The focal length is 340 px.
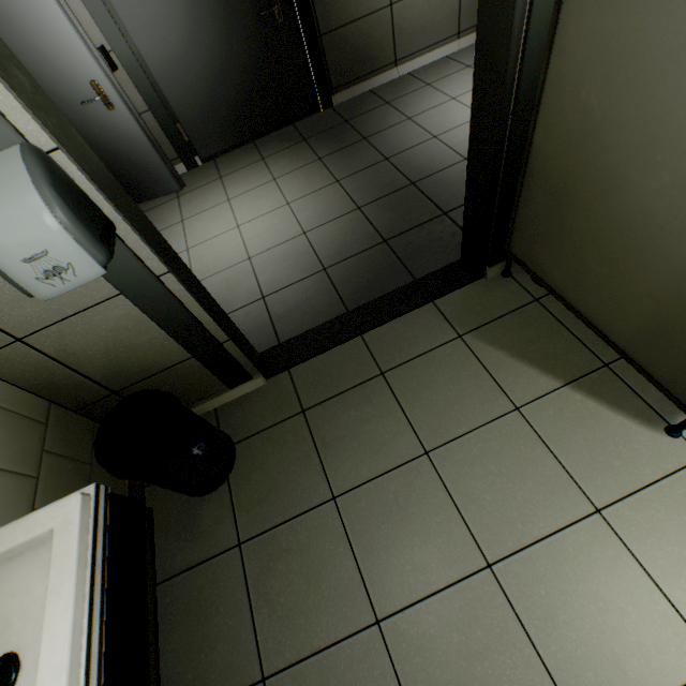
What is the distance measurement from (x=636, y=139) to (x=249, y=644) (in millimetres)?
2346

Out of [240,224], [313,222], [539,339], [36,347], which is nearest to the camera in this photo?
[36,347]

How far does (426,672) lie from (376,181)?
3.16 metres

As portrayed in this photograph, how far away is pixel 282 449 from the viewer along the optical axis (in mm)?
1859

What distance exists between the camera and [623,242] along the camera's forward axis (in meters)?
1.30

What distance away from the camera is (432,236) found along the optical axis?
2.49 m

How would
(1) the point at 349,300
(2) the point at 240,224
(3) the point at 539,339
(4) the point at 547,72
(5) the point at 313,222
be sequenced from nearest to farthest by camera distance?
(4) the point at 547,72, (3) the point at 539,339, (1) the point at 349,300, (5) the point at 313,222, (2) the point at 240,224

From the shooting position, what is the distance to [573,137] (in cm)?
130

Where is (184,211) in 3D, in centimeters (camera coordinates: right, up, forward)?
(-161, 134, 349)

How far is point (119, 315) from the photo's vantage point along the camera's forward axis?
4.66ft

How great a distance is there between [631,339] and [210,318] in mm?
1857

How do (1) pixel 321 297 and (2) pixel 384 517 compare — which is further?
(1) pixel 321 297

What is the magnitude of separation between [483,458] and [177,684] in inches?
63.2

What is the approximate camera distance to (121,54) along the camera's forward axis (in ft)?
10.2

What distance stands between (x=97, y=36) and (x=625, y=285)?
4381mm

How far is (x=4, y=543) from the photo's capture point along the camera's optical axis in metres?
0.84

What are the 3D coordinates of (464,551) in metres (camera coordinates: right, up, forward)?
(0.51, -0.87, 1.43)

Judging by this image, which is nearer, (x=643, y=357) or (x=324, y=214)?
(x=643, y=357)

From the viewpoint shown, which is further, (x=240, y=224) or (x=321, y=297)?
(x=240, y=224)

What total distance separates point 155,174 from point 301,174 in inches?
59.8

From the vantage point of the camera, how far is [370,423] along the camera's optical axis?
71.9 inches

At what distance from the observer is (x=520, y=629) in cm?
127

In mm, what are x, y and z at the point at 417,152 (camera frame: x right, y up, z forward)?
(677, 1730, 3119)
